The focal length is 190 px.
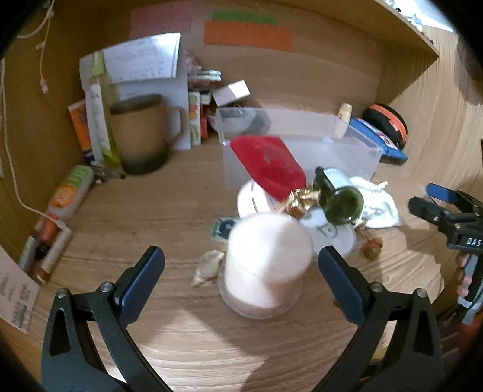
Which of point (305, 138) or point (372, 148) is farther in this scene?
point (305, 138)

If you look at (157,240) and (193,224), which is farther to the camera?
(193,224)

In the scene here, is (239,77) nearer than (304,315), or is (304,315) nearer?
(304,315)

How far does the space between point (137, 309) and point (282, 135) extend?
37.6cm

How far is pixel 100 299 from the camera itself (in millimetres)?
50

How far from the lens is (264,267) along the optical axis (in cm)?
9.3

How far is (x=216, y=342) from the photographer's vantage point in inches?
4.24

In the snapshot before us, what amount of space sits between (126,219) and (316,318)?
0.231 m

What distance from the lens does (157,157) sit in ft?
0.875

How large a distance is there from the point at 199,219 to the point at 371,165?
0.277 m

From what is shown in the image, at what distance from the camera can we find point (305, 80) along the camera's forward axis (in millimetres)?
388

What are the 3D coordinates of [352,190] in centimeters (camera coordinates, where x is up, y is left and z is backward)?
(0.4, -10.0, -14.7)

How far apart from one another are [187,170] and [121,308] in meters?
0.248

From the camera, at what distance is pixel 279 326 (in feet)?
0.391

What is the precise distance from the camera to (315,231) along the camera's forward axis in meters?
0.163

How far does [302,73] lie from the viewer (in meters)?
0.376

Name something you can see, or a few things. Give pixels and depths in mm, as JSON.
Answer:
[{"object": "brown mug", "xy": [141, 133], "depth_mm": 226}, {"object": "dark green bottle", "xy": [338, 193], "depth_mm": 147}, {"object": "white cloth pouch", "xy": [378, 208], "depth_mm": 184}, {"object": "pale pink cylinder candle", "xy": [267, 265], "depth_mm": 94}, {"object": "red packet", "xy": [269, 165], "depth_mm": 152}, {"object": "dried fruit", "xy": [372, 246], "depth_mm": 166}]

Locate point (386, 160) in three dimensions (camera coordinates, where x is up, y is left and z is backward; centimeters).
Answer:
(9.3, -39.3, -38.2)
